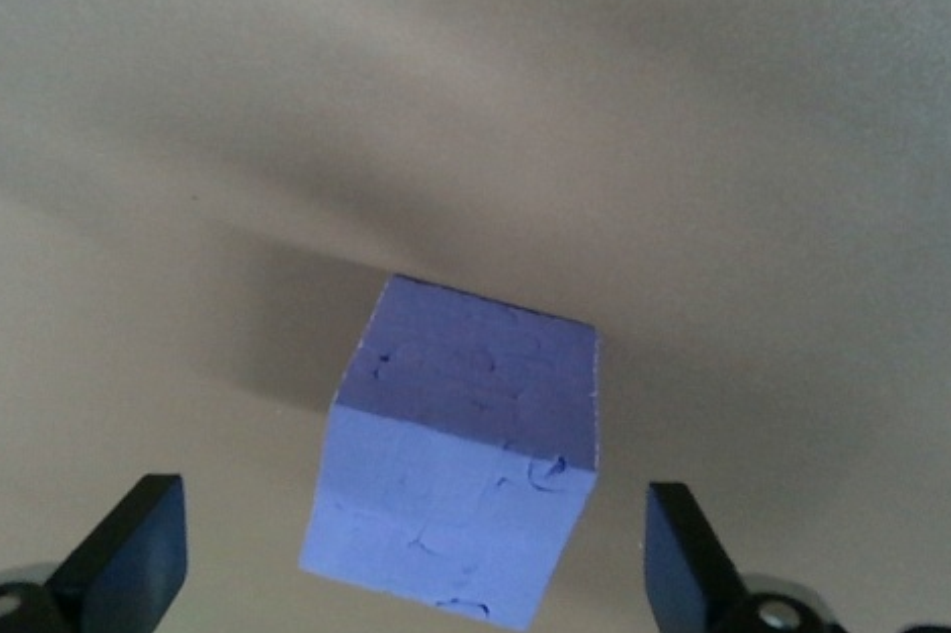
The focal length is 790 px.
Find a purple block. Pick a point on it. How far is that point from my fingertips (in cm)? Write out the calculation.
Where the fingertips would meet: pixel (416, 523), depth: about 16.4 cm
Purple block: pixel (462, 439), depth: about 17.6 cm
Ahead = object depth - fingertip depth = 17.6 - 16.4 = 1.2 cm
Right of the fingertips: about 1.0 cm
Down from the fingertips: about -1.4 cm
Straight-line distance = sqrt(ahead^2 + right^2 + down^2) = sqrt(1.2^2 + 1.0^2 + (-1.4)^2) = 2.1 cm
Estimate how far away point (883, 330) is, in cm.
21.3
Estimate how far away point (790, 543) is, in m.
0.254
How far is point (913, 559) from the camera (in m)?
0.250
